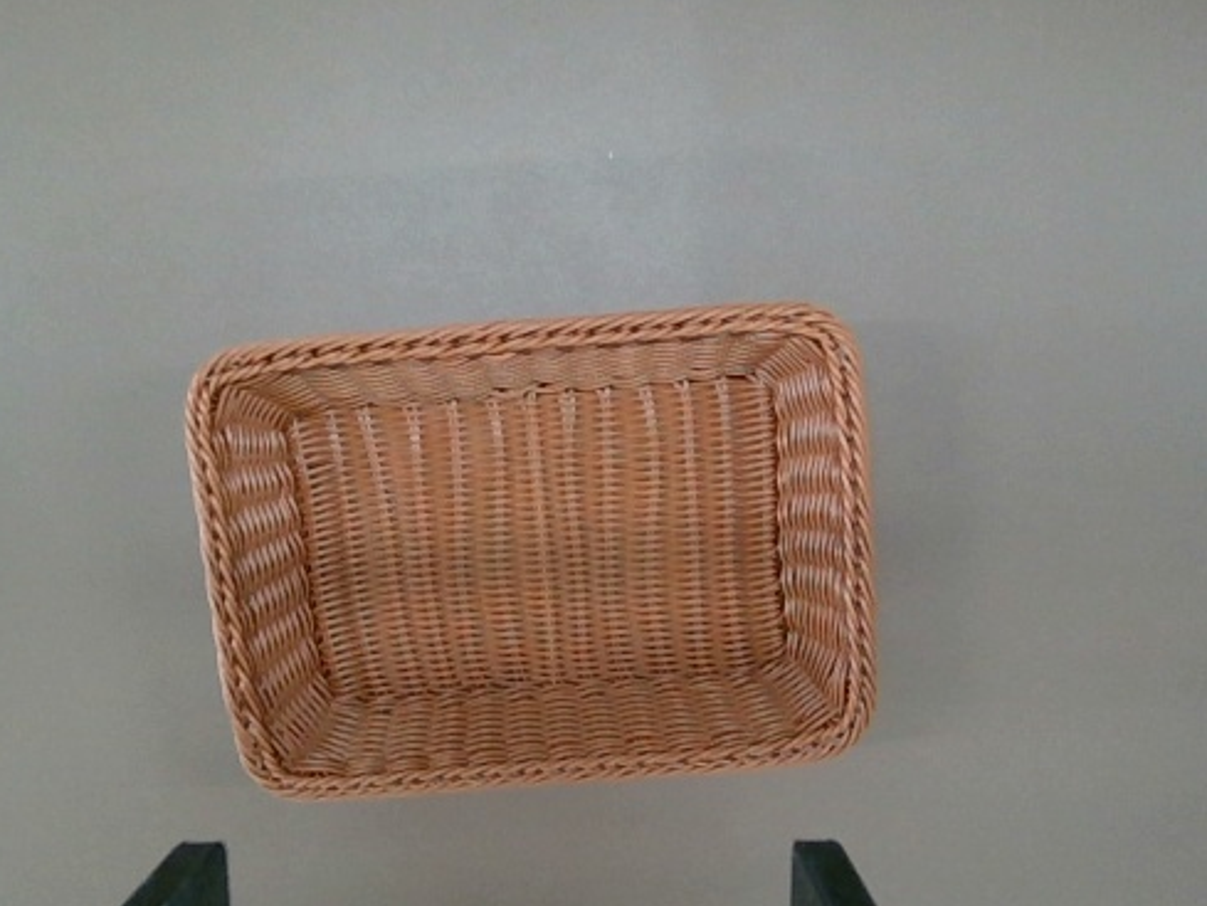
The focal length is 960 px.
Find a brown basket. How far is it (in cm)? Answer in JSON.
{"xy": [561, 546], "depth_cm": 54.9}
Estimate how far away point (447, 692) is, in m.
0.564
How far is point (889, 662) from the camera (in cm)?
56.6
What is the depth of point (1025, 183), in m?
0.524
